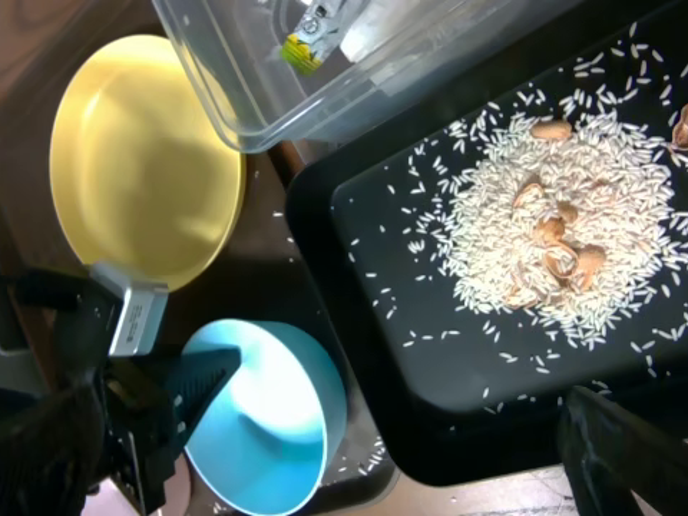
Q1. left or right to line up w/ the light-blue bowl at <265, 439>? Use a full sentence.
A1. Horizontally, the light-blue bowl at <265, 439> is offset from the gripper to the left.

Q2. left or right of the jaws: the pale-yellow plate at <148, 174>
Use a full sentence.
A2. To reach the pale-yellow plate at <148, 174>, the hand has to go left.

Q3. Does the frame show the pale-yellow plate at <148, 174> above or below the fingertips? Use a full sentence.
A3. The pale-yellow plate at <148, 174> appears above the fingertips in the frame.

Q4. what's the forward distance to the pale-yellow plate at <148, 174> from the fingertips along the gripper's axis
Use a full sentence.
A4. Only counting the approach direction, the pale-yellow plate at <148, 174> is forward of the fingertip plane by 10.6 inches.

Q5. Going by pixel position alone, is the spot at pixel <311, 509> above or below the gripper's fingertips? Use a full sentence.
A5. The spot at pixel <311, 509> appears below the gripper's fingertips in the 2D image.

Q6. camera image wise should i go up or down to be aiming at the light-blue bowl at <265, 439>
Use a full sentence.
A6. The gripper, to aim squarely at the light-blue bowl at <265, 439>, must move in the image down.

